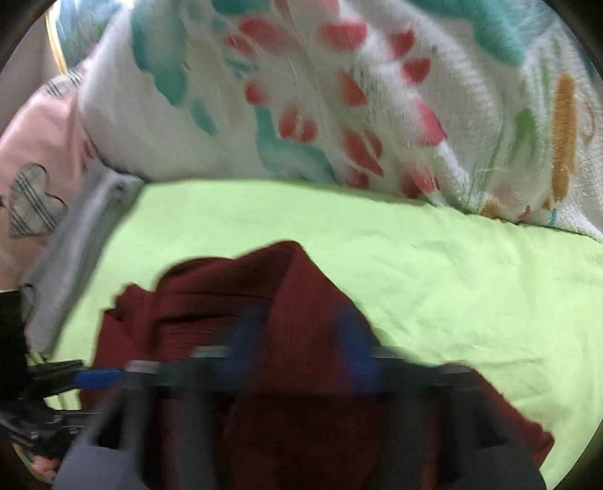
Input: Roughly how much farther back than the spot at (x=209, y=363) is the spot at (x=418, y=293)?
A) 715 millimeters B) 175 millimeters C) 354 millimeters D) 87 millimeters
Output: D
Input: Estimate, in the real 3D scene, the distance from the spot at (x=440, y=169) to the spot at (x=393, y=142).
A) 50 millimeters B) 27 millimeters
Output: A
Input: Is it more than 400 millimeters from the camera to the spot at (x=279, y=223)?
A) Yes B) No
Output: B
Input: How far are the spot at (x=418, y=293) and the spot at (x=209, y=363) from each other?
A) 154 millimeters B) 261 millimeters
Output: A
Input: Seen from the camera, which is farther off, the spot at (x=239, y=228) or the spot at (x=174, y=181)?
A) the spot at (x=239, y=228) B) the spot at (x=174, y=181)
Output: B
